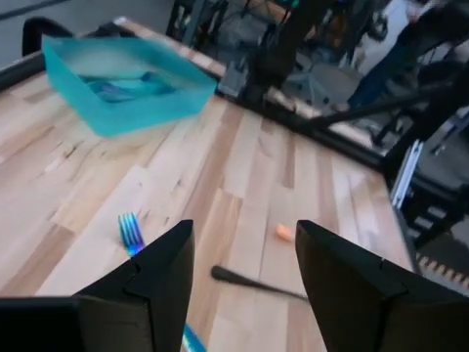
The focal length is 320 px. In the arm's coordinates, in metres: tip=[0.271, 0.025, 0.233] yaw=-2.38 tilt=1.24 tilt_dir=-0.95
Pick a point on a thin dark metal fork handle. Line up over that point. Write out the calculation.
Thin dark metal fork handle: at (223, 274)
Where the gripper would land: below the image
Offset right in the image ≈ 0.093 m
Offset up in the image ≈ 0.149 m
Image right, in the arm's axes = (cos(yaw), sin(yaw)) = (cos(-2.38), sin(-2.38)) = (-0.724, -0.690)
Image up, in the arm's axes = (-sin(yaw), cos(yaw)) = (0.690, -0.724)
Move = offset right × image right + offset up × image up = 0.093 × (-0.724, -0.690) + 0.149 × (0.690, -0.724) = (0.035, -0.172) m
Target = tip + move = (0.271, 0.025) + (0.035, -0.172) = (0.306, -0.147) m
Length of the move = √(0.035² + (-0.172)²) = 0.176 m
Lined up before moving (within 0.02 m)? 0.176 ≥ 0.02, so no
